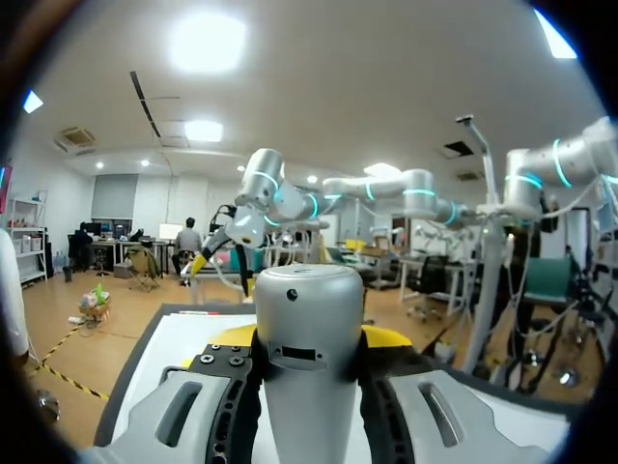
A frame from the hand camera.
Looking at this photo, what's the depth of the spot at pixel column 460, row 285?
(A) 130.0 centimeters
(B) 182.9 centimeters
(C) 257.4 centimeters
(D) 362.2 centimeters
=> C
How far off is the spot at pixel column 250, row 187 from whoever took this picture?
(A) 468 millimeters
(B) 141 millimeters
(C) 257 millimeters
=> A
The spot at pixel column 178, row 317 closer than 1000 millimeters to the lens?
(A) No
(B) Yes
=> B
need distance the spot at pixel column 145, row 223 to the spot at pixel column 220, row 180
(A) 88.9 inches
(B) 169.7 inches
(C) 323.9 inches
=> A
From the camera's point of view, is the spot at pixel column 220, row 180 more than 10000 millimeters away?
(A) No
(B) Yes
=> A
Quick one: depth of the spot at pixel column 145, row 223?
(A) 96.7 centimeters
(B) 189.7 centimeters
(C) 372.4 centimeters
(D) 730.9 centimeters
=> C
